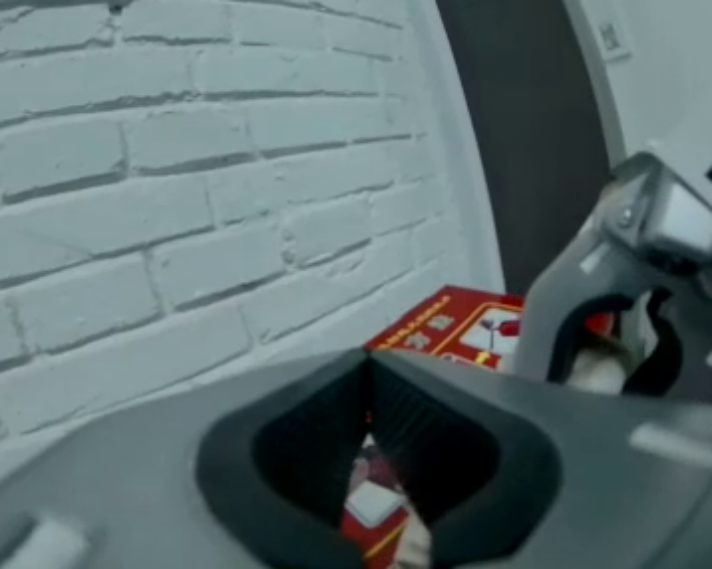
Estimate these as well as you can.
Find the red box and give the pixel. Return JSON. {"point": [450, 325]}
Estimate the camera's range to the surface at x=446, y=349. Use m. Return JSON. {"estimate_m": 0.270}
